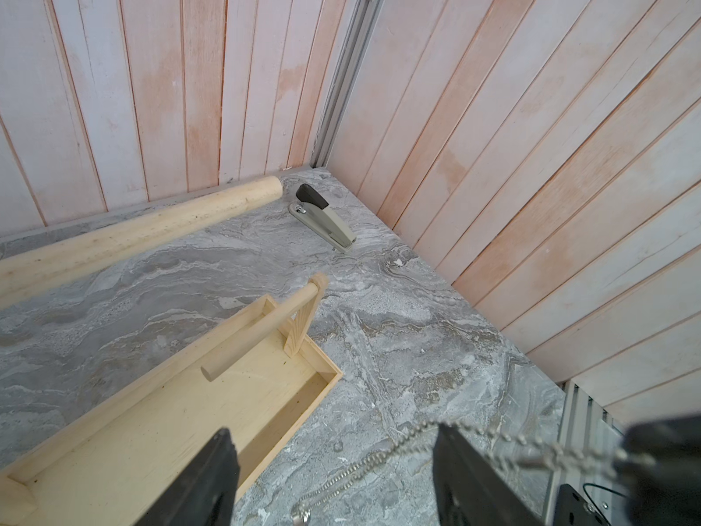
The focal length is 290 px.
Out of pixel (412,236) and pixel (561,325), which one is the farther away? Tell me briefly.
Looks like pixel (412,236).

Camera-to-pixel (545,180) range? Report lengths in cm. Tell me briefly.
It's roughly 52.9 cm from the lens.

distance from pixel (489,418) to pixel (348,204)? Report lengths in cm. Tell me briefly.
approx 47.2 cm

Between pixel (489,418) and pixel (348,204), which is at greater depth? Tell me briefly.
Pixel (348,204), by depth.

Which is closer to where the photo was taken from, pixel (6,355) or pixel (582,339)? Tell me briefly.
It looks like pixel (6,355) is nearer.

